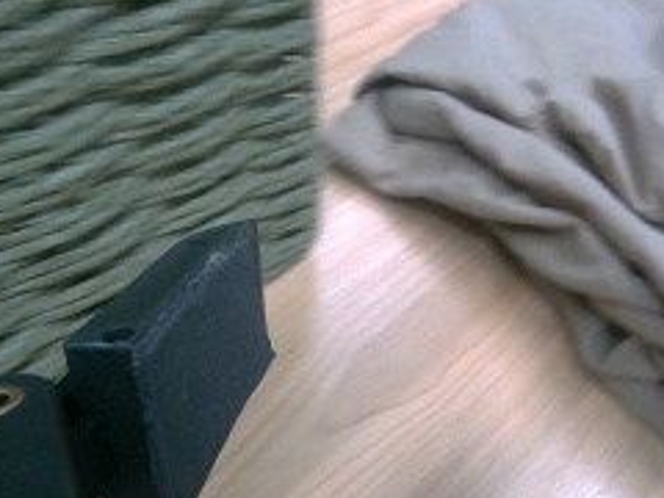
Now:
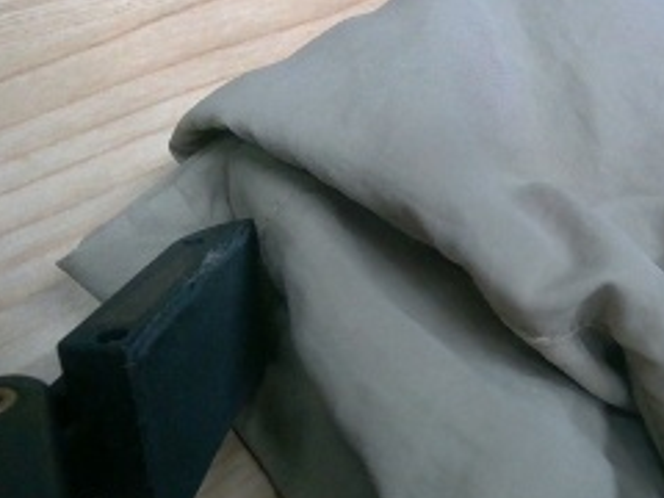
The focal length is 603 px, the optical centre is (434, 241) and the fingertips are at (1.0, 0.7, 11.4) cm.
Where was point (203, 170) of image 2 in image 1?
[369, 101]
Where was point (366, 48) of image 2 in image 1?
[437, 40]
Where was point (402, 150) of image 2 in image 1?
[464, 73]
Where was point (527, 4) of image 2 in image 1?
[503, 13]
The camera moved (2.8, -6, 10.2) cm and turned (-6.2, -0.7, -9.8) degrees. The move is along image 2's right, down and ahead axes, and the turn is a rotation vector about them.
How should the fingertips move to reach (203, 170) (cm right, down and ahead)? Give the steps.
Same point in image 1: (369, 101)
Lens distortion: small
Without the rotation = (369, 101) rotated by (6.2, 0.7, 9.8) degrees = (406, 22)
Parallax in x = 406 - 203 = 203 px
Pixels from centre = 406 - 434 = -28 px
Depth = (focal length × move right - pixels from centre × move ahead) / parallax = (603 × 2.8 - (-28) × 10.2) / 203 = (1688.4 - (-285.6)) / 203 = 1974 / 203 = 9.7 cm
Right of the camera = (x - centre x) × depth / focal length = (203 - 434) × 9.7 / 603 = -3.7 cm
Down from the camera = (y - centre y) × depth / focal length = (170 - 241) × 9.7 / 603 = -1.1 cm
From the fingertips = (right, down, depth) - fingertips = (-3.7, -1.1, 9.7) - (1.0, 0.7, 11.4) = (-4.7, -1.8, -1.7) cm
Between the fingers? no
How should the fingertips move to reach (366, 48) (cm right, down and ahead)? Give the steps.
Same point in image 1: (437, 40)
Lens distortion: small
Without the rotation = (437, 40) rotated by (6.2, 0.7, 9.8) degrees = (486, -31)
Parallax in x = 486 - 366 = 120 px
Pixels from centre = 486 - 434 = 52 px
Depth = (focal length × move right - pixels from centre × move ahead) / parallax = (603 × 2.8 - 52 × 10.2) / 120 = (1688.4 - 530.4) / 120 = 1158 / 120 = 9.7 cm
Right of the camera = (x - centre x) × depth / focal length = (366 - 434) × 9.7 / 603 = -1.1 cm
Down from the camera = (y - centre y) × depth / focal length = (48 - 241) × 9.7 / 603 = -3.1 cm
From the fingertips = (right, down, depth) - fingertips = (-1.1, -3.1, 9.7) - (1.0, 0.7, 11.4) = (-2.1, -3.8, -1.7) cm
Between the fingers? no
